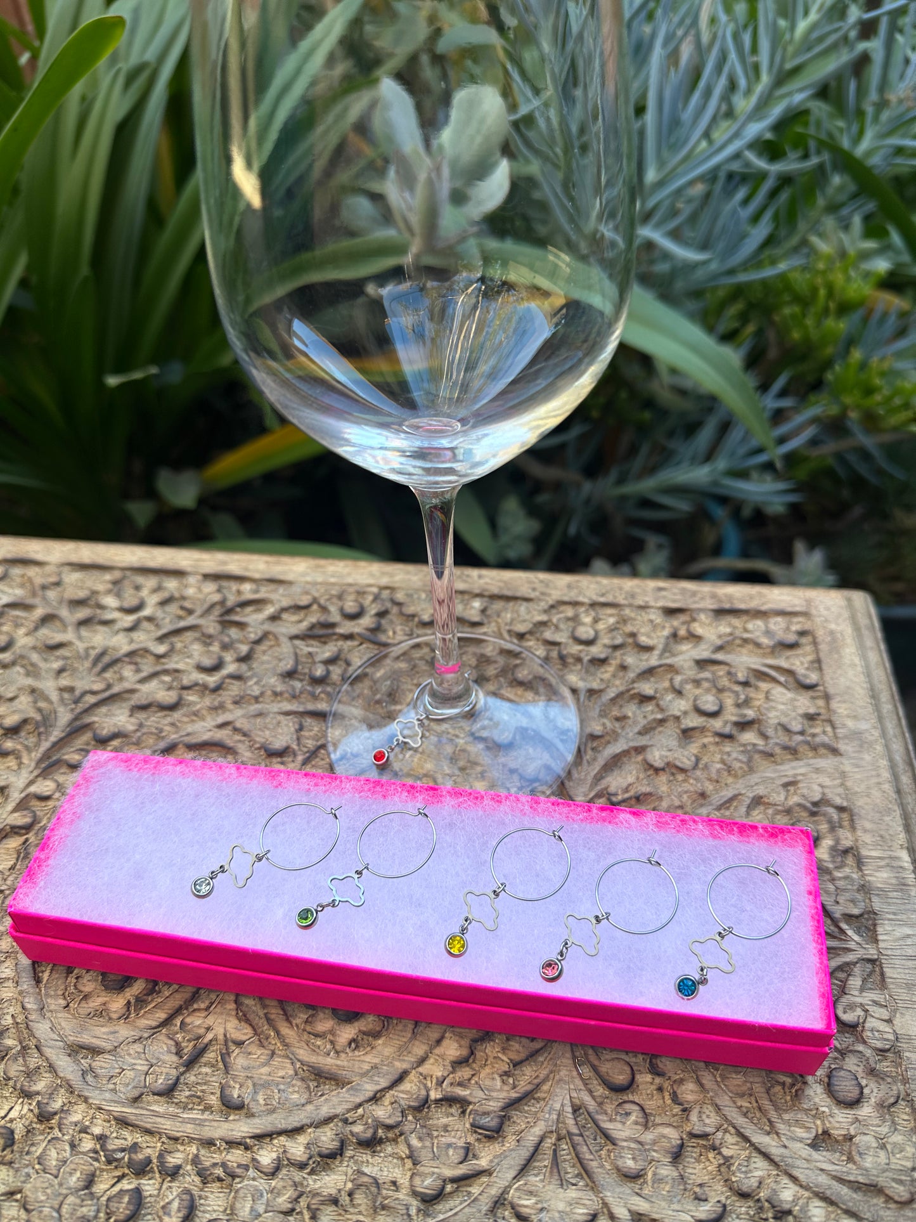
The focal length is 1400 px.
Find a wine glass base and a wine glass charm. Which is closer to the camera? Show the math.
Wine glass base: at (466, 738), depth ≈ 42.7 cm
Wine glass charm: at (250, 859), depth ≈ 36.8 cm
Comparison: 36.8 < 42.7
Answer: wine glass charm
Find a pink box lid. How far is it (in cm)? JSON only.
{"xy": [412, 917], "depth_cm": 35.2}
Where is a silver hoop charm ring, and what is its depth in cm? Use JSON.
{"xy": [762, 870], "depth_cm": 35.7}
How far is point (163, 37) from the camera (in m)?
0.618
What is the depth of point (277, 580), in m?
0.494
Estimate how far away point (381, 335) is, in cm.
36.2
